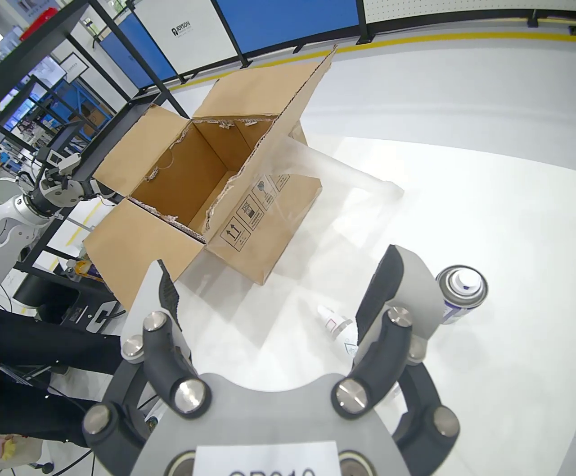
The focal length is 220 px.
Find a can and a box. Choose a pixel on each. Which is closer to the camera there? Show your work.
Can: at (462, 285), depth ≈ 18.3 cm
Box: at (192, 182), depth ≈ 53.6 cm
Compare the depths: 18.3 < 53.6
Closer: can
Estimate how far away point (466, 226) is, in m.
0.302
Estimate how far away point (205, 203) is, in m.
0.573
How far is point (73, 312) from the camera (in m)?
1.194
